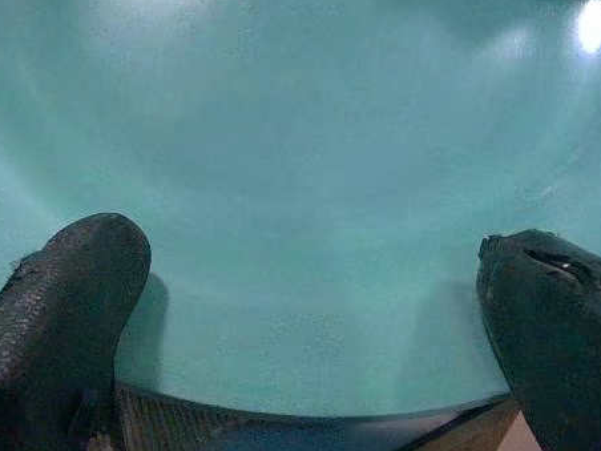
If I'm looking through this camera, how far away is pixel x=170, y=201? Use centimeters. Digits only. Answer: 12.0
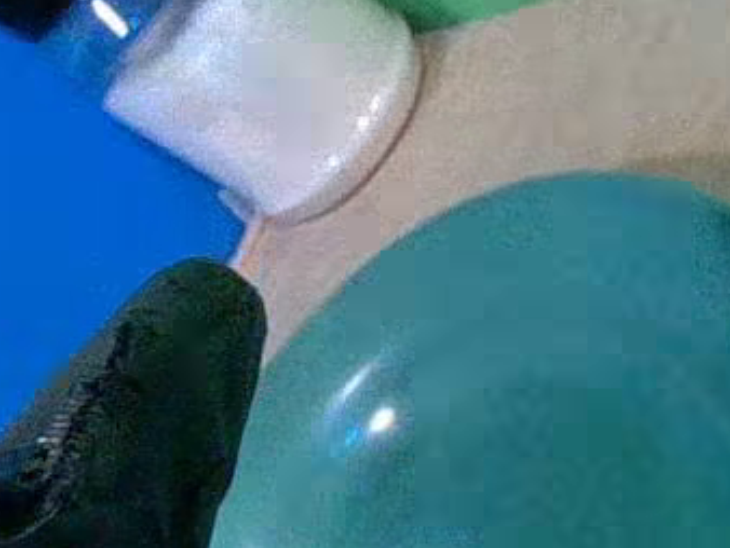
If I'm looking through this camera, how far away is pixel x=616, y=346? Use centimeters. Digits only. Answer: 18.2
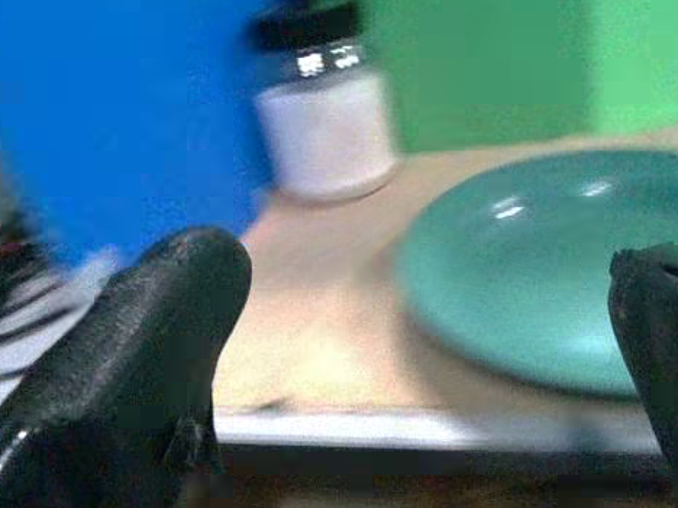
If I'm looking through this camera, how far away is pixel x=322, y=229? Use centimeters. Digits only. Answer: 44.9
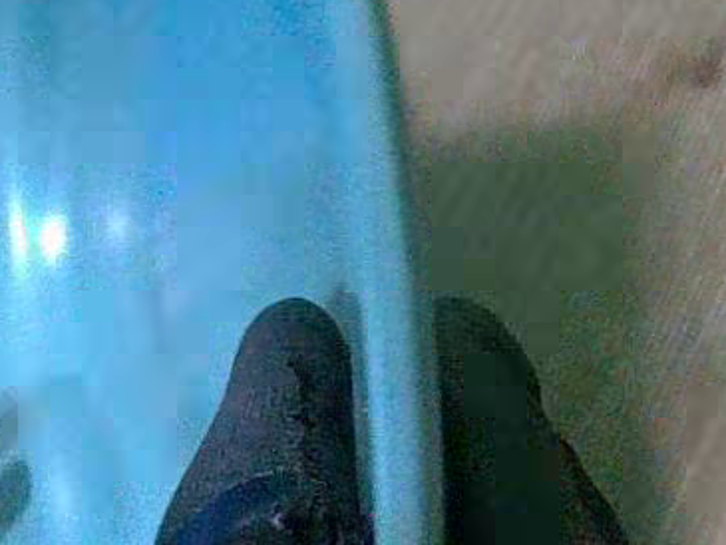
If I'm looking through this camera, how far away is pixel x=705, y=110? Use centimeters. Digits only. Answer: 13.6
